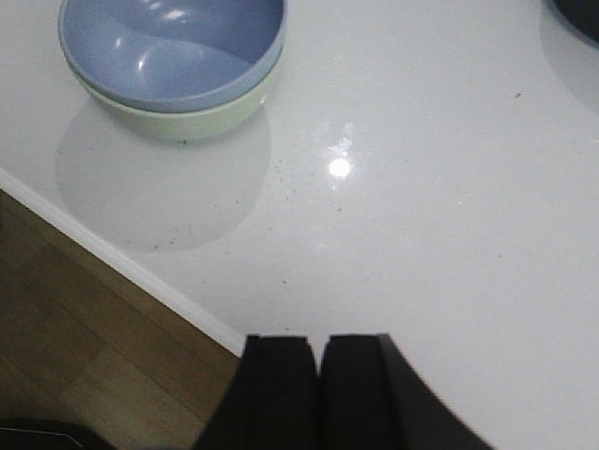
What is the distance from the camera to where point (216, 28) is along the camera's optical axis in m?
0.398

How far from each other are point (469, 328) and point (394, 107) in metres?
0.168

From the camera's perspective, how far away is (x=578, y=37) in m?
0.455

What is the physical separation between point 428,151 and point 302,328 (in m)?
0.155

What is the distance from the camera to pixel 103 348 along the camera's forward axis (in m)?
1.162

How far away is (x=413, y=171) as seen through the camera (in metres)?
0.387

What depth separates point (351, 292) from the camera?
343 millimetres

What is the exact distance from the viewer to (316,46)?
1.428ft

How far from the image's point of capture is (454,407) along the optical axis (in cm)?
31.4

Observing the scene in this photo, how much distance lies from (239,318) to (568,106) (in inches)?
11.30

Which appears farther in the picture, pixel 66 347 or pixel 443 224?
pixel 66 347

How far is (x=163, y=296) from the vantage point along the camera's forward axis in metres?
0.337

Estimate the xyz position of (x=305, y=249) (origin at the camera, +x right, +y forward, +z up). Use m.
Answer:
(0.004, 0.354, -0.016)

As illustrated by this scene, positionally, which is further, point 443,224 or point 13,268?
point 13,268

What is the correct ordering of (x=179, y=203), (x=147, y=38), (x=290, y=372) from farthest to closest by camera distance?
1. (x=147, y=38)
2. (x=179, y=203)
3. (x=290, y=372)

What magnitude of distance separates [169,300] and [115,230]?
58mm

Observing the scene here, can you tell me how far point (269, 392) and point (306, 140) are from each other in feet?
1.026

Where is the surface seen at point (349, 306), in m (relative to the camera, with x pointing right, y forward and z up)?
(0.030, 0.339, -0.049)

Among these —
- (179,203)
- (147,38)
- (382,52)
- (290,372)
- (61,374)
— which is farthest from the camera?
(61,374)

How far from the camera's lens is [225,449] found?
80mm

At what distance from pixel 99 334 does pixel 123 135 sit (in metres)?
0.885

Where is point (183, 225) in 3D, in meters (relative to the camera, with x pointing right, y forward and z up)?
(-0.072, 0.358, 0.000)
